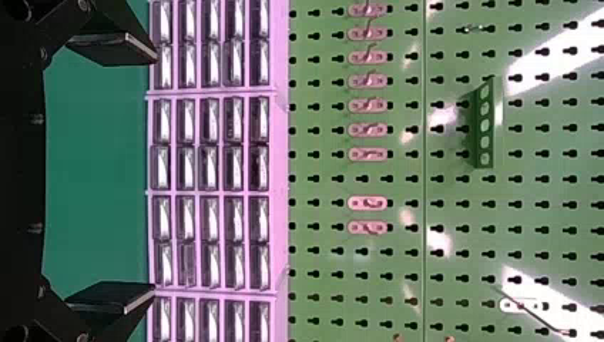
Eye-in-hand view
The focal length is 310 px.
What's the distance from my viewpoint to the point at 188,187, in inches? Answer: I'd estimate 19.9 in.
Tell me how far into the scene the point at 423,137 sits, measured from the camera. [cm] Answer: The point at 423,137 sits about 61.7 cm away.
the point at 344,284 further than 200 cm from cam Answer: No
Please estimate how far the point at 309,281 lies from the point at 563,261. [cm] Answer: The distance is about 49.4 cm.
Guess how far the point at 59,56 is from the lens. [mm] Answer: Roughly 361 mm from the viewpoint.
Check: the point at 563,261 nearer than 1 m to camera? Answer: Yes
